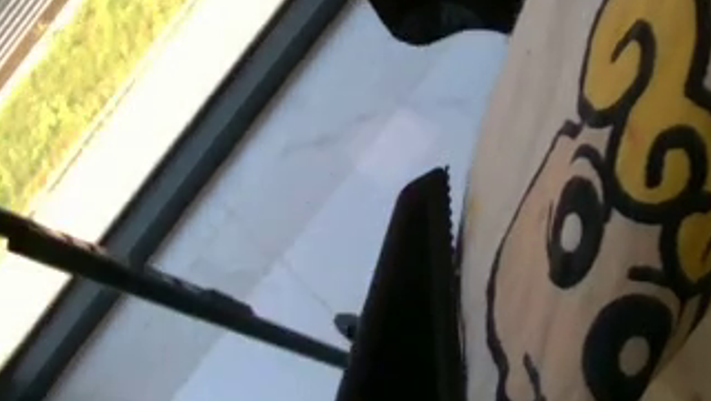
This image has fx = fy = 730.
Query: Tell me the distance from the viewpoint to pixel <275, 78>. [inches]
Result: approximately 50.1in
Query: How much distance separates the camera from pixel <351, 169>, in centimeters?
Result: approximately 115.5cm
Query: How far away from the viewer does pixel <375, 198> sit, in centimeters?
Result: approximately 111.8cm
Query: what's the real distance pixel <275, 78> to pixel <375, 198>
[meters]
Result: approximately 0.310m
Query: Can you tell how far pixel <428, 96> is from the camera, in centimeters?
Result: approximately 113.6cm
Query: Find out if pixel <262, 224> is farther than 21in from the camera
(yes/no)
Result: yes
